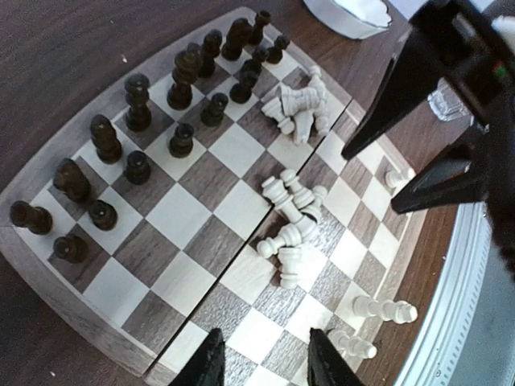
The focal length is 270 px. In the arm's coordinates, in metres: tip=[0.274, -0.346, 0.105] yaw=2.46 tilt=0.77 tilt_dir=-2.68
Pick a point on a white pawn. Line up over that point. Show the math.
White pawn: at (355, 346)
Spot straight below the gripper: (224, 313)
Gap right in the picture ≈ 0.082 m
Gap up in the picture ≈ -0.027 m
Picture right, in the arm's axes = (cos(yaw), sin(yaw)) = (cos(2.46), sin(2.46)) = (-0.777, 0.630)
Picture up, in the arm's axes = (-sin(yaw), cos(yaw)) = (-0.630, -0.777)
Move = gap right × picture right + gap up × picture up = 0.082 × (-0.777, 0.630) + (-0.027) × (-0.630, -0.777) = (-0.047, 0.073) m
Target = tip + move = (0.274, -0.346) + (-0.047, 0.073) = (0.227, -0.273) m
Distance to move = √((-0.047)² + 0.073²) = 0.087 m
Already lined up (within 0.02 m)? 0.087 ≥ 0.02, so no
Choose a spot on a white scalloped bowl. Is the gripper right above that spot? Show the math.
White scalloped bowl: at (356, 19)
Spot straight below the gripper: (224, 313)
Gap right in the picture ≈ 0.135 m
Gap up in the picture ≈ 0.304 m
Picture right, in the arm's axes = (cos(yaw), sin(yaw)) = (cos(2.46), sin(2.46)) = (-0.777, 0.630)
Picture up, in the arm's axes = (-sin(yaw), cos(yaw)) = (-0.630, -0.777)
Move = gap right × picture right + gap up × picture up = 0.135 × (-0.777, 0.630) + 0.304 × (-0.630, -0.777) = (-0.296, -0.151) m
Target = tip + move = (0.274, -0.346) + (-0.296, -0.151) = (-0.022, -0.497) m
Distance to move = √((-0.296)² + (-0.151)²) = 0.332 m
Lined up (within 0.02 m)? 0.332 ≥ 0.02, so no
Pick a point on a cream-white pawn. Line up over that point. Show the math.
Cream-white pawn: at (401, 311)
Spot straight below the gripper: (224, 313)
Gap right in the picture ≈ 0.108 m
Gap up in the picture ≈ -0.005 m
Picture right, in the arm's axes = (cos(yaw), sin(yaw)) = (cos(2.46), sin(2.46)) = (-0.777, 0.630)
Picture up, in the arm's axes = (-sin(yaw), cos(yaw)) = (-0.630, -0.777)
Move = gap right × picture right + gap up × picture up = 0.108 × (-0.777, 0.630) + (-0.005) × (-0.630, -0.777) = (-0.081, 0.072) m
Target = tip + move = (0.274, -0.346) + (-0.081, 0.072) = (0.193, -0.274) m
Distance to move = √((-0.081)² + 0.072²) = 0.108 m
Already lined up (within 0.02 m)? 0.108 ≥ 0.02, so no
